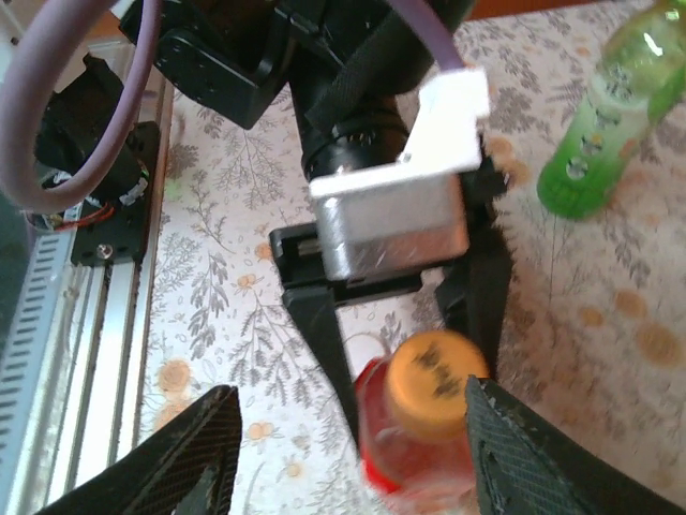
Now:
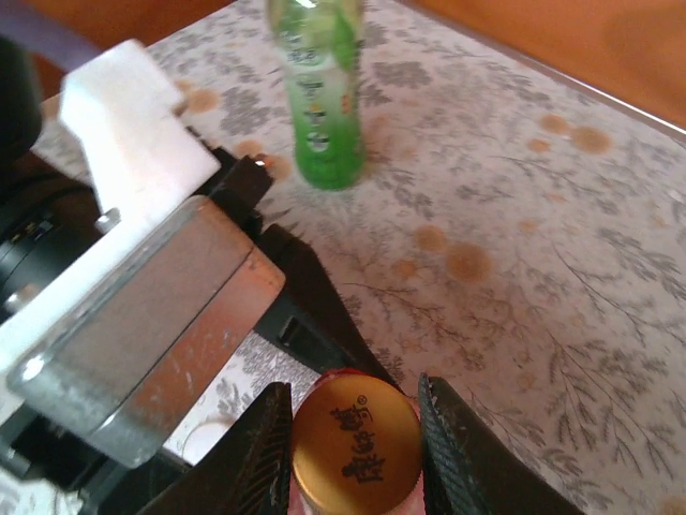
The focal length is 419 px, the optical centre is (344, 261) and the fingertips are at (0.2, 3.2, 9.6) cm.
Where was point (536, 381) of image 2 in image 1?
[674, 485]
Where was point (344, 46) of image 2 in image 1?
[663, 98]
